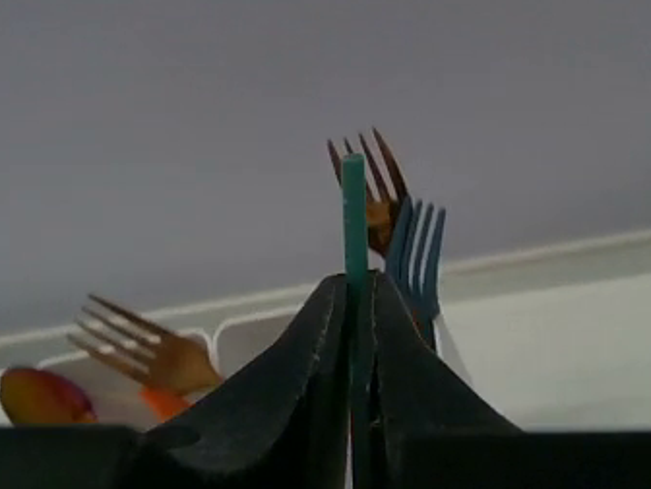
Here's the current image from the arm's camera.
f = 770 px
depth at point x=279, y=22: 359 millimeters
point x=458, y=231 range from camera: 467 millimeters
range point x=458, y=231 to point x=254, y=32: 180 millimeters
point x=47, y=14 camera distance: 372 millimeters
point-to-point distance point x=578, y=326–point x=47, y=14: 316 millimeters
